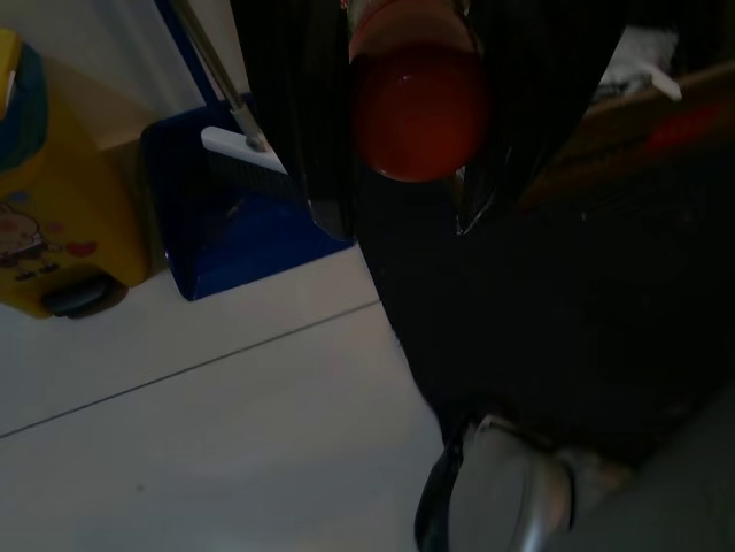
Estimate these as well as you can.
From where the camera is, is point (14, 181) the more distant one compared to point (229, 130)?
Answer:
No.
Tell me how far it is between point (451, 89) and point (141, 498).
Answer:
Around 543 mm, point to point.
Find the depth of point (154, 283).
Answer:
Roughly 568 mm from the viewpoint.
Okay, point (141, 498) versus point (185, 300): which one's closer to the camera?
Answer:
The closer one is point (141, 498).
